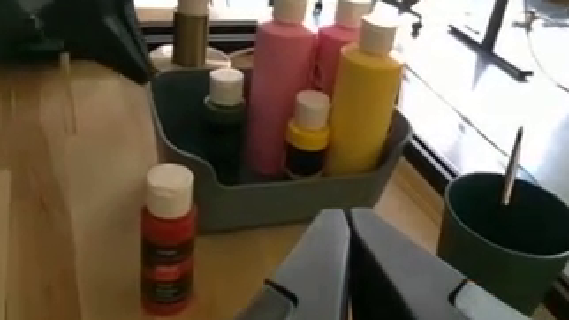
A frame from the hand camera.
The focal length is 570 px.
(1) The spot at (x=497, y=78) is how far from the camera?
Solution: 299.7 cm.
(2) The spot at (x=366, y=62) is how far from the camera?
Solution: 42.1 cm.
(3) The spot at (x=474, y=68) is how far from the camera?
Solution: 308.4 cm.
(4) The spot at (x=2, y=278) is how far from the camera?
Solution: 38.9 cm.
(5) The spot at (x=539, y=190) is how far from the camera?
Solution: 36.3 cm.
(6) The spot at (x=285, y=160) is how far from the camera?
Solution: 46.5 cm.
